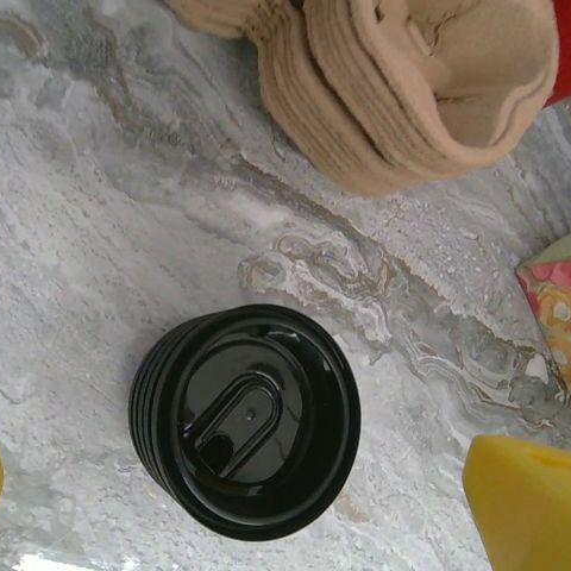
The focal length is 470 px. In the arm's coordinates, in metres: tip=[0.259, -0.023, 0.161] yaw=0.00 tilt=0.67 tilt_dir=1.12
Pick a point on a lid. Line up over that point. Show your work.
Lid: pixel (246, 416)
Going straight down, the gripper lands at: (157, 412)
Error right in the picture ≈ 0.043 m
Error up in the picture ≈ -0.006 m
Picture right, in the arm's axes = (cos(yaw), sin(yaw)) = (cos(0.00), sin(0.00)) = (1.000, 0.000)
Picture up, in the arm's axes = (-sin(yaw), cos(yaw)) = (0.000, 1.000)
Move = error right * picture right + error up * picture up = 0.043 * (1.000, 0.000) + (-0.006) * (0.000, 1.000) = (0.043, -0.006) m
Target = tip + move = (0.259, -0.023) + (0.043, -0.006) = (0.302, -0.029) m
Distance to move = sqrt(0.043^2 + (-0.006)^2) = 0.043 m
Lined up before the move (within 0.02 m)? 0.043 >= 0.02, so no
